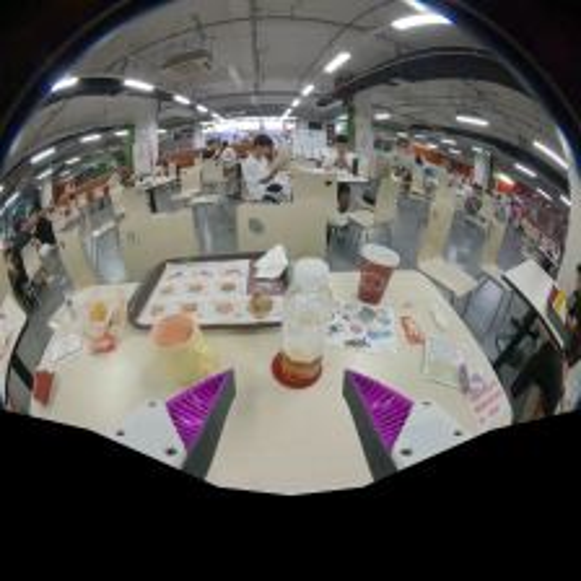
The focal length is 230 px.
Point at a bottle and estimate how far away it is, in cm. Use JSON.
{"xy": [307, 315], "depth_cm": 26.5}
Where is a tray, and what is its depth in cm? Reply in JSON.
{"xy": [149, 281], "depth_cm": 54.3}
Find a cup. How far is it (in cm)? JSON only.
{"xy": [182, 348], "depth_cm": 30.4}
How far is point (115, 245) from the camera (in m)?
2.83
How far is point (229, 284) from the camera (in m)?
0.57
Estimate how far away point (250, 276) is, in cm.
59.6
